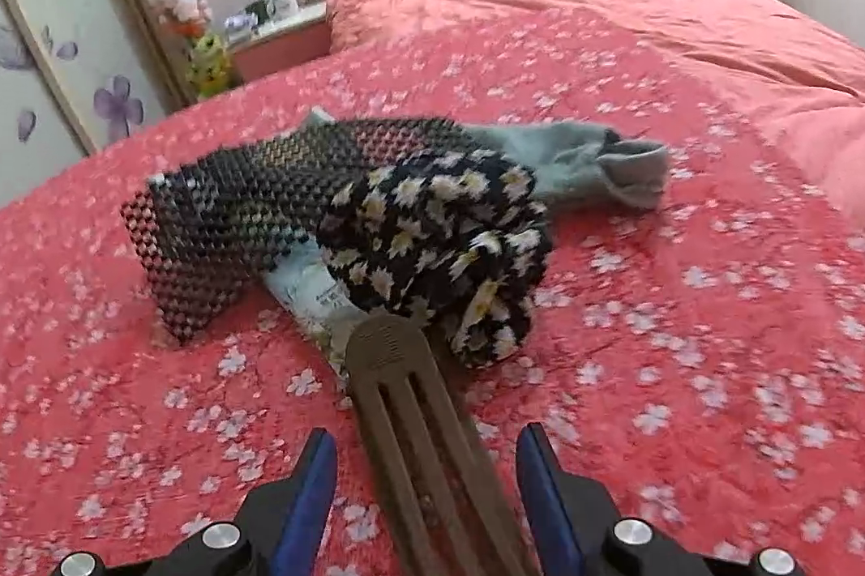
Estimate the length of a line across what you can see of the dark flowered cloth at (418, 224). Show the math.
Physical span ≈ 5.9 cm
Endpoints: (345, 185), (535, 286)
Span in pixels = √((535 − 345)² + (286 − 185)²) = 215 px
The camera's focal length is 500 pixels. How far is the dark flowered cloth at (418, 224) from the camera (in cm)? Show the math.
Depth = focal length × physical span / span in pixels = 500 × 5.9 / 215 = 13.7 cm
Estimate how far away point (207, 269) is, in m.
0.181
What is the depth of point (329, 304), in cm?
15.6
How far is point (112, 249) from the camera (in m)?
0.241
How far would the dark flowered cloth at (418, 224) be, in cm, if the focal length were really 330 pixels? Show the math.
Depth = focal length × physical span / span in pixels = 330 × 5.9 / 215 = 9.1 cm
